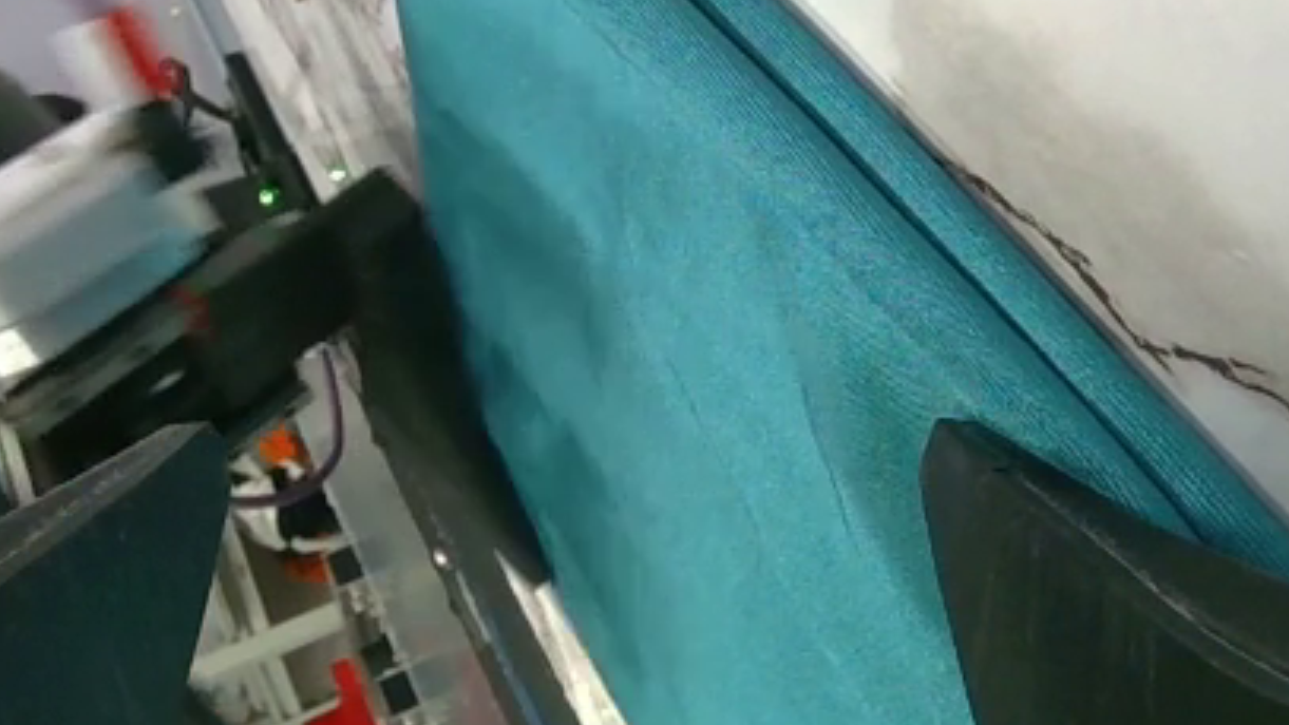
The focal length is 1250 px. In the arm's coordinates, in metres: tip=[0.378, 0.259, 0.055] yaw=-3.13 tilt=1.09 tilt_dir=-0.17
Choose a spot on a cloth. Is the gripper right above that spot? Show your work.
Cloth: at (730, 292)
Spot straight below the gripper: (823, 348)
Error right in the image ~ -0.023 m
Error up in the image ~ -0.008 m, ignoring height (the point only appears above the landing spot because of the viewpoint)
Image right, in the arm's axes = (cos(yaw), sin(yaw)) = (cos(-3.13), sin(-3.13)) = (-1.000, -0.012)
Image up, in the arm's axes = (-sin(yaw), cos(yaw)) = (0.012, -1.000)
Move = error right * image right + error up * image up = -0.023 * (-1.000, -0.012) + (-0.008) * (0.012, -1.000) = (0.023, 0.008) m
Target = tip + move = (0.378, 0.259) + (0.023, 0.008) = (0.401, 0.267) m
Length of the move = sqrt(0.023**2 + 0.008**2) = 0.024 m
Lined up (within 0.02 m)? 0.024 >= 0.02, so no
